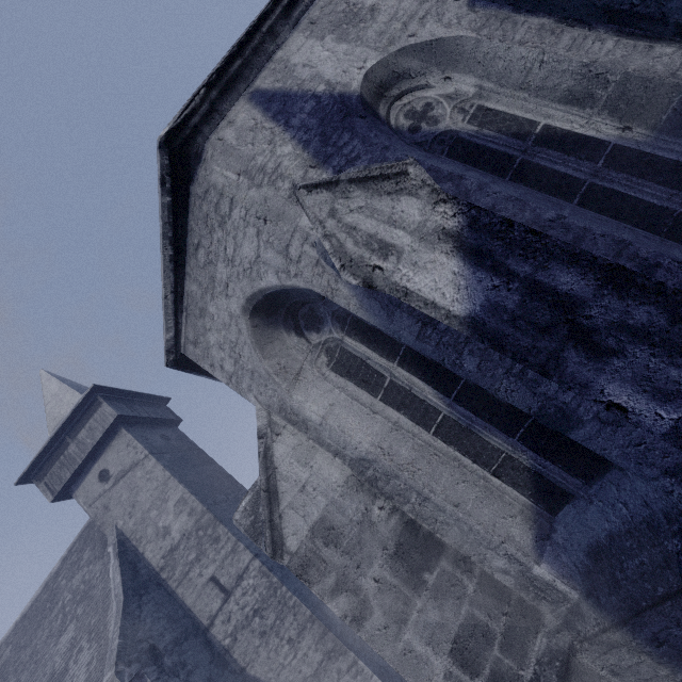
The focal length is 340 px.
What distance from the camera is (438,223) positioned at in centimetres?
152

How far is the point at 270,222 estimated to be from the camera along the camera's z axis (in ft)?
10.6

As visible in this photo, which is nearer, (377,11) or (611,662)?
(611,662)

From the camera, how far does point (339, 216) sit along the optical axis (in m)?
1.70

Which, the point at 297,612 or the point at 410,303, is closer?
the point at 410,303

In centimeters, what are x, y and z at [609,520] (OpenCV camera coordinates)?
(214, 144, 273)

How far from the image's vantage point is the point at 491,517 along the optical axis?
3.16 meters

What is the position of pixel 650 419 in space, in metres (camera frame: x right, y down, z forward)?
(1.14, 0.29, 1.26)

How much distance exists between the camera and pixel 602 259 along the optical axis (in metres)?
1.28

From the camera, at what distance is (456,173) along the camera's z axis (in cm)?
280

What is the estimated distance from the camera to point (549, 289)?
136 cm

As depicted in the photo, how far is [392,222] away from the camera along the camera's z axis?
1601mm

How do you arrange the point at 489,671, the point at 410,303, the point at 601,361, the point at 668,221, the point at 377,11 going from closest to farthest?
the point at 601,361, the point at 410,303, the point at 668,221, the point at 489,671, the point at 377,11

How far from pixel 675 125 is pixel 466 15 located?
205 cm

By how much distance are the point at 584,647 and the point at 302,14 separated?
658 centimetres

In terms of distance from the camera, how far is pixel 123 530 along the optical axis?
12008 millimetres

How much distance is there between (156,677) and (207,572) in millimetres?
2691

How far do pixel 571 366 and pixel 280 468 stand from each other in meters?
3.19

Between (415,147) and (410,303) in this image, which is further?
(415,147)

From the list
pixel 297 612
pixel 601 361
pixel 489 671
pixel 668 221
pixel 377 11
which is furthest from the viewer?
pixel 297 612

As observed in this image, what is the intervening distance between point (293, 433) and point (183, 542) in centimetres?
1046

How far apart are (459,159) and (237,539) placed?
40.1ft

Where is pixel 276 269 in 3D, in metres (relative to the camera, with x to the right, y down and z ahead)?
(-0.63, -0.71, 3.35)
